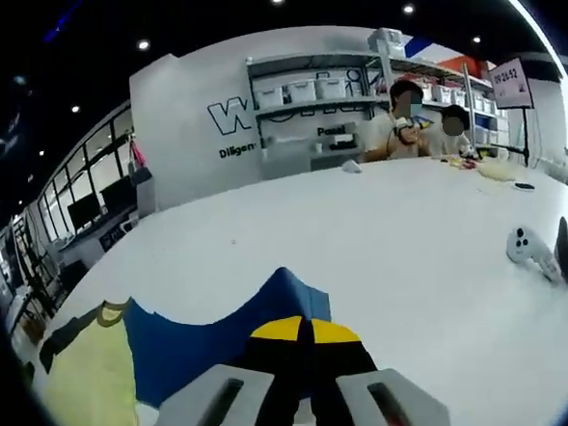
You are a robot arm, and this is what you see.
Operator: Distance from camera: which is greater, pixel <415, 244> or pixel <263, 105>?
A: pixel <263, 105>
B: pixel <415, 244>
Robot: A: pixel <263, 105>
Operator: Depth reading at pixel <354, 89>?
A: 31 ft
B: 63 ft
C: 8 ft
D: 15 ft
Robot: C: 8 ft
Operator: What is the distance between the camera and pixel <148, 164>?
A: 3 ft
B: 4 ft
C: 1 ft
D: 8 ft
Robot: D: 8 ft
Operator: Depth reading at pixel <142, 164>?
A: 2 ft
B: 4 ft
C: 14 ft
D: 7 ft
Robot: D: 7 ft
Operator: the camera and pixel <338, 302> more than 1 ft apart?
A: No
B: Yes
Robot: A: No
